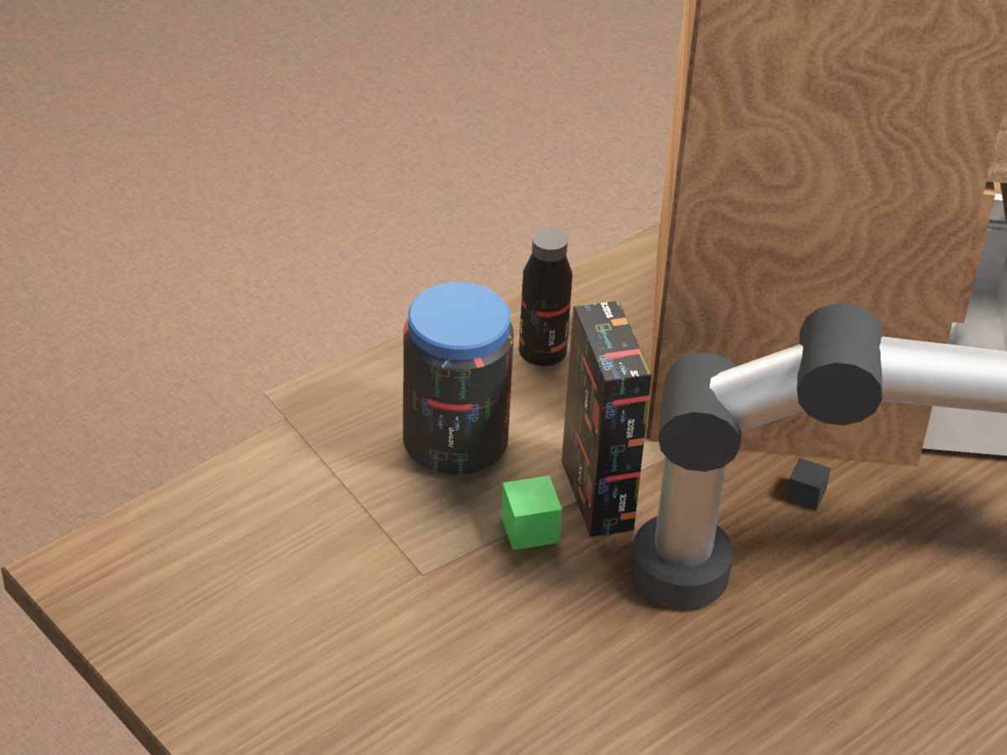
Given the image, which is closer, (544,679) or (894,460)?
(544,679)

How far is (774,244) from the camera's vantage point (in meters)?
1.61

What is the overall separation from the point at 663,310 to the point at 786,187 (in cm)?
15.6

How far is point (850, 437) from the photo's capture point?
1735 mm

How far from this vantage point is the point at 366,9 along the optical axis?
12.301 feet

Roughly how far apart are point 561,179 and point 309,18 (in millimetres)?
628

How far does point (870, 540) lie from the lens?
1.68 metres

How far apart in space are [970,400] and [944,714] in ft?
0.78

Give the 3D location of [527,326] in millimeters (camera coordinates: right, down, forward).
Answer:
(21, -44, 1801)

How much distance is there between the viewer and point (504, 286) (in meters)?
3.19

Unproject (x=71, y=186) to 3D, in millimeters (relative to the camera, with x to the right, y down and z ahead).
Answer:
(-687, -304, 3338)

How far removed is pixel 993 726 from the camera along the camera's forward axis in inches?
61.01

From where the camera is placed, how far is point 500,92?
3.57 m

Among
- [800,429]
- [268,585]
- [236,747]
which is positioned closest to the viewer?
[236,747]

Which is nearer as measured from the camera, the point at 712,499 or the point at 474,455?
the point at 712,499

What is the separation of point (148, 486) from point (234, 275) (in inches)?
18.09

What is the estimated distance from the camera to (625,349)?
5.205 feet

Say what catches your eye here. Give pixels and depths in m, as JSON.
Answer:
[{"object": "box", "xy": [605, 417], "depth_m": 1.585}, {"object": "jar", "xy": [456, 378], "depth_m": 1.641}]
